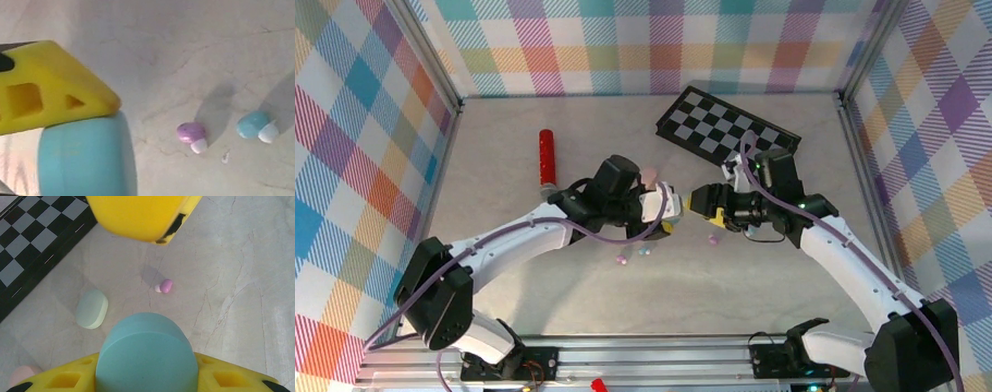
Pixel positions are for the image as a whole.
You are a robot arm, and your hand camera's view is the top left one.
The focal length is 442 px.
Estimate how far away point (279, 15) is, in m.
0.276
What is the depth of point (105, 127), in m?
0.133
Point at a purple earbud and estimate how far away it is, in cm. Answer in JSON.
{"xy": [190, 134], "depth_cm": 32.4}
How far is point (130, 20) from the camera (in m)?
0.400
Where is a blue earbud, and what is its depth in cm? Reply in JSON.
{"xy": [255, 127], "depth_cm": 27.8}
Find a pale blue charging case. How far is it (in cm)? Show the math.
Pixel: (85, 180)
Endpoints: (39, 191), (136, 175)
Size in the image = √((136 - 39)² + (191 - 175)²) = 98 px
Physical size ≈ 3.0 cm
Distance = focal length · physical size / size in the image = 442 · 3.0 / 98 = 13.5 cm
